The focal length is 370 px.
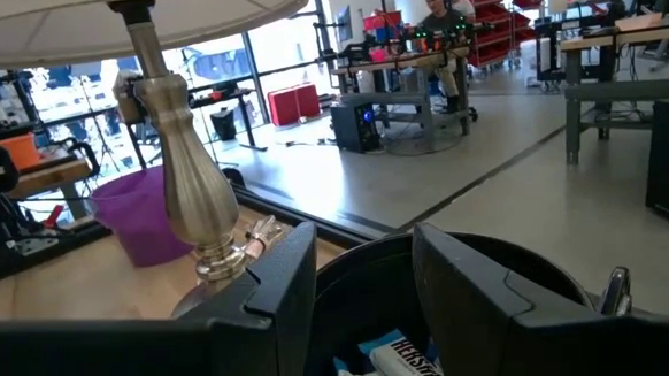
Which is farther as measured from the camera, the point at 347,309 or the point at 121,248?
the point at 121,248

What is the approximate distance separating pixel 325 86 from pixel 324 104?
237 millimetres

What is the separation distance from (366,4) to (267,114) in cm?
193.0

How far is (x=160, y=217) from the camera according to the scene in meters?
0.523

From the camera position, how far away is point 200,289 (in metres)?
0.358

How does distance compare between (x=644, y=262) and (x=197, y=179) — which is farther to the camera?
(x=644, y=262)

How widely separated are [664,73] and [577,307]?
13.752 ft

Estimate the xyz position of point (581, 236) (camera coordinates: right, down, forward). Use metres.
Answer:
(1.220, 0.238, 1.831)

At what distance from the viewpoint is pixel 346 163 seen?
11.898 ft

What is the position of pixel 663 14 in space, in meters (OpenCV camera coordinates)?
(1.991, -1.049, 2.201)

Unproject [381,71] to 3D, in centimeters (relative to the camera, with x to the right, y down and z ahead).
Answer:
(48.3, -120.7, 386.1)

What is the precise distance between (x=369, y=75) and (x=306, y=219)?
388.7cm

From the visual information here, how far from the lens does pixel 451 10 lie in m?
3.470

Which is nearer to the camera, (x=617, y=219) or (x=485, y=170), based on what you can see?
(x=617, y=219)

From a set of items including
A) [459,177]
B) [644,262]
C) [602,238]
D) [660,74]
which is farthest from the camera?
[660,74]

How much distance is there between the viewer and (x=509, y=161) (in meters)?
2.864

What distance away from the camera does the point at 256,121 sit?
4995mm

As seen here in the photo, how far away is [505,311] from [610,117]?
3.065 metres

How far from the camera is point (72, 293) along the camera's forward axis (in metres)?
0.483

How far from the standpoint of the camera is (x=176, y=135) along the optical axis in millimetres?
305

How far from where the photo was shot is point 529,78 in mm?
5034

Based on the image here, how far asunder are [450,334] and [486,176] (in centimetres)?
284.1

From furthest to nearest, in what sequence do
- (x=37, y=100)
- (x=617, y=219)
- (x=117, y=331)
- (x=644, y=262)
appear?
(x=37, y=100)
(x=617, y=219)
(x=644, y=262)
(x=117, y=331)
